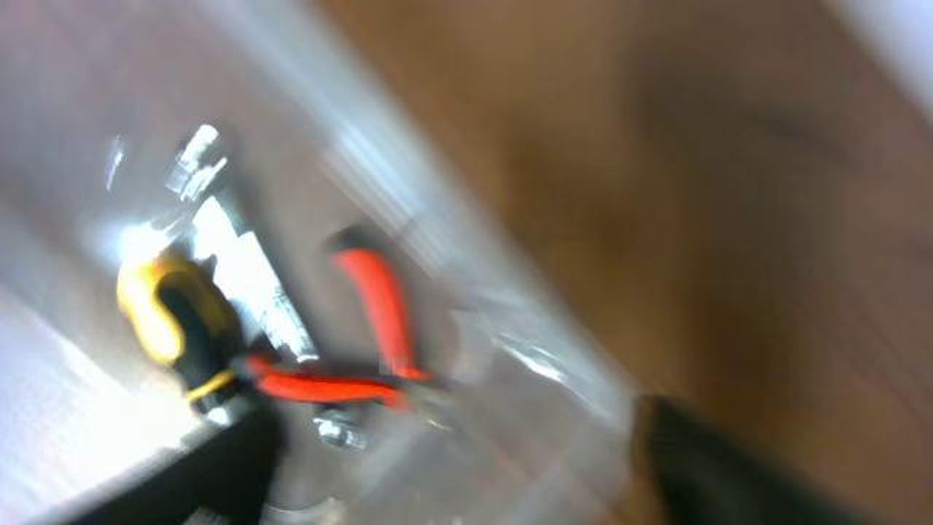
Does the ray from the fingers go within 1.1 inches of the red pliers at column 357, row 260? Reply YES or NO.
NO
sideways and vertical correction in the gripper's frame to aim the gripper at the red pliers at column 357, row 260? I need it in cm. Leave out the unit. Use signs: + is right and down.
[-5, 3]
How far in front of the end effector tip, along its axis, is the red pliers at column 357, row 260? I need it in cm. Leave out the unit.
15
